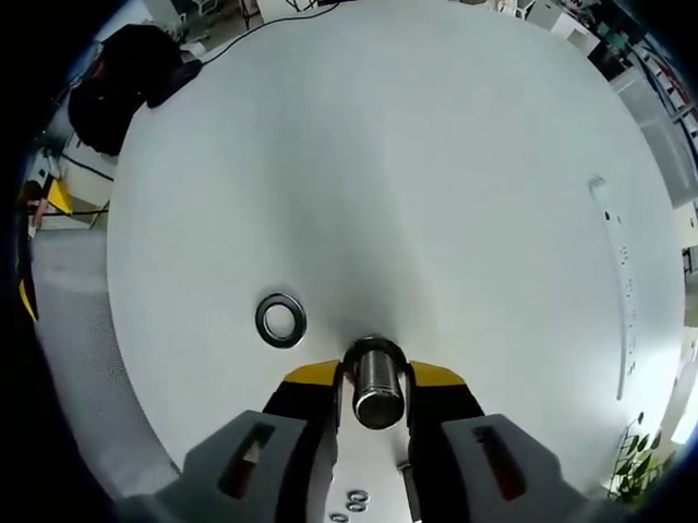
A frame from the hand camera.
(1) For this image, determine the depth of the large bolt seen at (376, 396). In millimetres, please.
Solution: 71
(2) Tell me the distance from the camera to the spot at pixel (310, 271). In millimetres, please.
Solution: 145
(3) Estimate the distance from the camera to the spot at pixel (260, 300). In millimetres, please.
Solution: 144
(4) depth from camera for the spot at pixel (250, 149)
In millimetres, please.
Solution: 157
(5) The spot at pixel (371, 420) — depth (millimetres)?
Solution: 70
